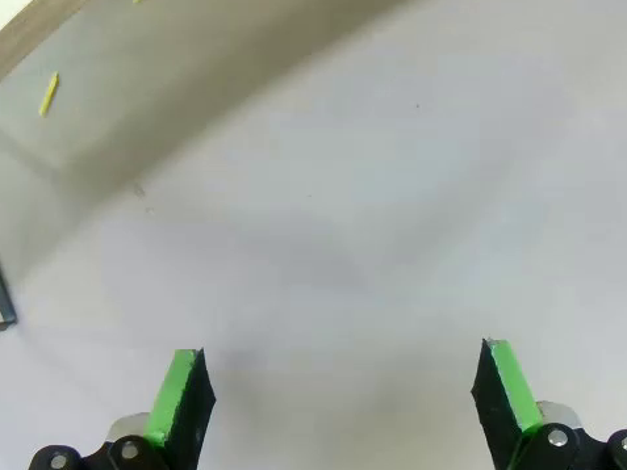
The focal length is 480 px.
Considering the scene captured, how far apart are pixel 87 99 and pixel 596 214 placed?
0.30m

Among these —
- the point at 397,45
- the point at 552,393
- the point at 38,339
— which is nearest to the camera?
the point at 552,393

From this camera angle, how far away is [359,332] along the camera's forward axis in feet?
0.77

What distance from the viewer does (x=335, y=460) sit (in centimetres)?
23.0

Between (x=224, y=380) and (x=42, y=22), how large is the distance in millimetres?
194

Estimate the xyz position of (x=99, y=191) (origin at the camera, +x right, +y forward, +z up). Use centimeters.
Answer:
(-12.7, 26.3, 2.6)

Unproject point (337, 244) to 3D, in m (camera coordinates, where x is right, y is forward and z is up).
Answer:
(0.012, 0.239, -0.005)

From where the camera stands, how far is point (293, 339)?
23.9cm

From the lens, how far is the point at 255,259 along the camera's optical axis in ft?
0.80

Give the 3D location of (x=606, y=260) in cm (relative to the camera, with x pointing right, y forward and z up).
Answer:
(15.2, 21.6, -1.4)

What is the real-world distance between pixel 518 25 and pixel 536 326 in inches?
6.45

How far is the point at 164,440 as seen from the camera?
0.10m

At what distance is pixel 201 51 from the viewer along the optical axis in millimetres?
259

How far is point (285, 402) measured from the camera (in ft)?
0.78

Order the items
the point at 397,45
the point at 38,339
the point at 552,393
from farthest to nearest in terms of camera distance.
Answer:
the point at 38,339
the point at 397,45
the point at 552,393

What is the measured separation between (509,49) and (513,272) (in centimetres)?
12.1

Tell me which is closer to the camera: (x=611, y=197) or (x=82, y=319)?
(x=611, y=197)

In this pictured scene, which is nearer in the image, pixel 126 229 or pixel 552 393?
pixel 552 393

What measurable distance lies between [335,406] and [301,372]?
25mm

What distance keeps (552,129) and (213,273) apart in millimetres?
195

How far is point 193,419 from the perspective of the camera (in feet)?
0.40

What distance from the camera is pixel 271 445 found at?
0.775 ft

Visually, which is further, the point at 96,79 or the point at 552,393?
the point at 96,79
